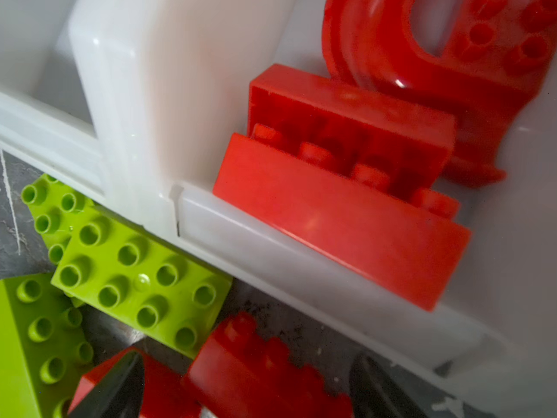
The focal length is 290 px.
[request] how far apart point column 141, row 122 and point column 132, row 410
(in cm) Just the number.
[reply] 8.2
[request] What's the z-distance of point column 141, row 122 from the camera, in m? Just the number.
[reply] 0.073
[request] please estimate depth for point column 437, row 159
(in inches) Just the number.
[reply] 3.5
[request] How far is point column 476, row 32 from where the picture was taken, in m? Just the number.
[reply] 0.108
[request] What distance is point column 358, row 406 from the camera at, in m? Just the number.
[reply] 0.097
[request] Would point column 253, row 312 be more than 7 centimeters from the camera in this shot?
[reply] Yes.
